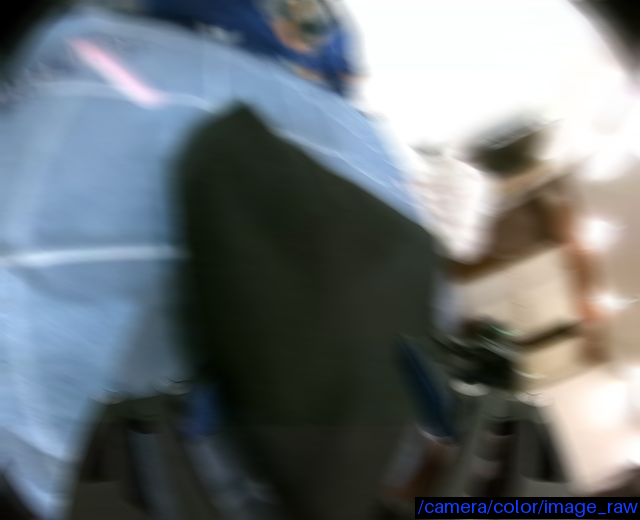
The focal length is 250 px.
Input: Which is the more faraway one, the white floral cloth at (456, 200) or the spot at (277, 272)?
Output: The white floral cloth at (456, 200).
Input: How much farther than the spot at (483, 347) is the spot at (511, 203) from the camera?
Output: Approx. 241.4 centimeters.
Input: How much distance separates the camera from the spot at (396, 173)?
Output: Approx. 53.2 centimeters.
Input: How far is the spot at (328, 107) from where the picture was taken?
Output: Approx. 35.8 centimeters.
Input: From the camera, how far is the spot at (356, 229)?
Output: Approx. 14.3 centimeters.
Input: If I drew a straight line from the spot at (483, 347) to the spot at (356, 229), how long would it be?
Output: Approx. 25.3 centimeters.
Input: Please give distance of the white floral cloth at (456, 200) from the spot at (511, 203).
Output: Approx. 283.6 centimeters.
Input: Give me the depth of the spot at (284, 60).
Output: Approx. 27.8 centimeters.
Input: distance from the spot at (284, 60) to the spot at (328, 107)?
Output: Approx. 11.6 centimeters.
